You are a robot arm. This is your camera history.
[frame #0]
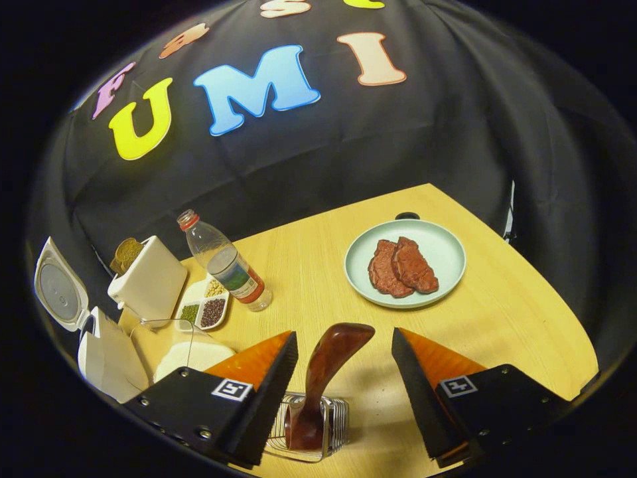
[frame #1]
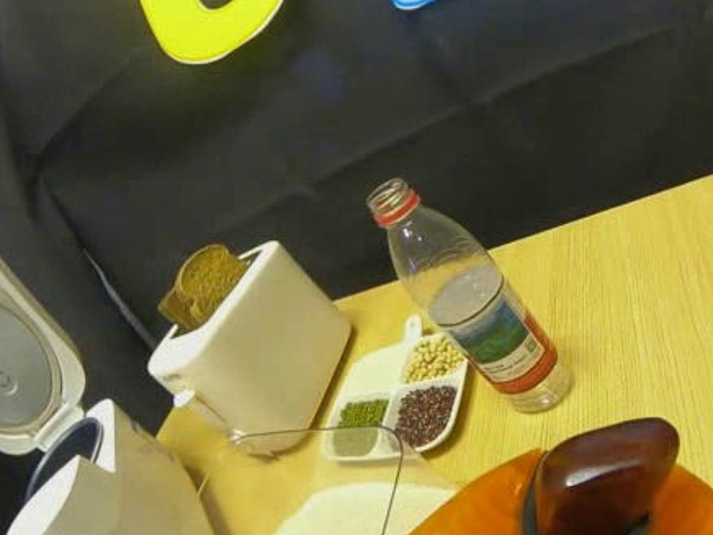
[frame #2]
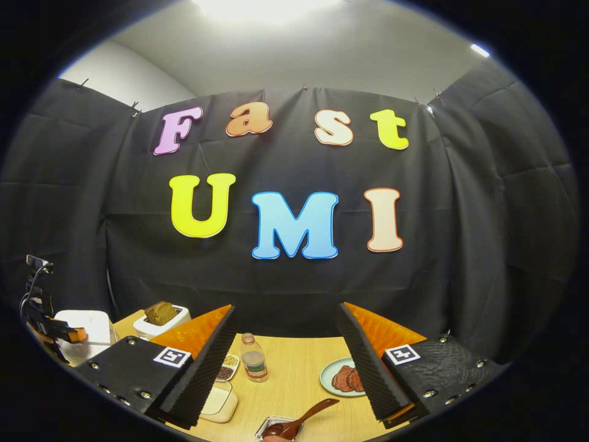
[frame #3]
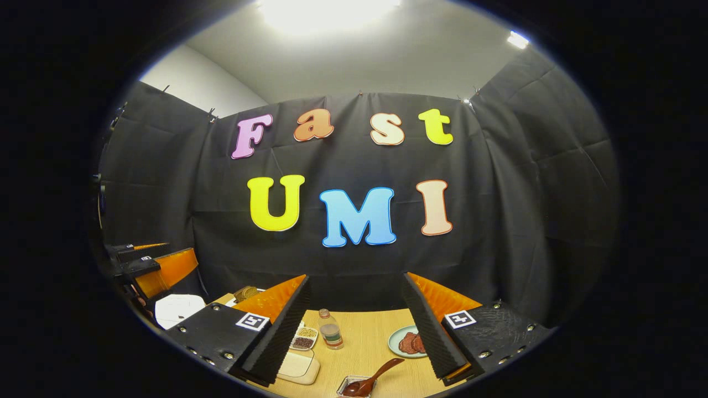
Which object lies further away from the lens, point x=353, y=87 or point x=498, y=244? point x=353, y=87
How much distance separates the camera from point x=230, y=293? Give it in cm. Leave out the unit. 72.2
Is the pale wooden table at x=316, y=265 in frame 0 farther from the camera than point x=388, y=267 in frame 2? No.
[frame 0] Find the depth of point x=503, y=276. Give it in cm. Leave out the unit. 23.3
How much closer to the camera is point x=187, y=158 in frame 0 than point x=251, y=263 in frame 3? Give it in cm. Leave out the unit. 24.7
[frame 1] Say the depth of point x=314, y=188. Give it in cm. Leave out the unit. 80.9
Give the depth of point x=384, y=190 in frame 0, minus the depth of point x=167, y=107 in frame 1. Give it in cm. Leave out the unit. -18.3
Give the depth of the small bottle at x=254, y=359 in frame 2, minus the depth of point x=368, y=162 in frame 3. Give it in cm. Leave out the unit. -53.4
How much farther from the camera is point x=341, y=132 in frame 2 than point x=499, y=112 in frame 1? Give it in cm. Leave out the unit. 23.8
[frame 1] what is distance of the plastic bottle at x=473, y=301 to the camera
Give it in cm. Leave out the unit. 33.0
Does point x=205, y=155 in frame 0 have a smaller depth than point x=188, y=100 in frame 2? Yes.
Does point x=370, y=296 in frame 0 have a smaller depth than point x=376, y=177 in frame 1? Yes.
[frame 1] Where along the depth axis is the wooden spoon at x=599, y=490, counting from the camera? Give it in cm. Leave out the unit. 8.3
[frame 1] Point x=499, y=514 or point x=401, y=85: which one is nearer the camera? point x=499, y=514
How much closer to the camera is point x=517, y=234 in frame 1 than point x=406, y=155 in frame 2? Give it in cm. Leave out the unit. 11.7
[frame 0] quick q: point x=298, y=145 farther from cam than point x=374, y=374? Yes.
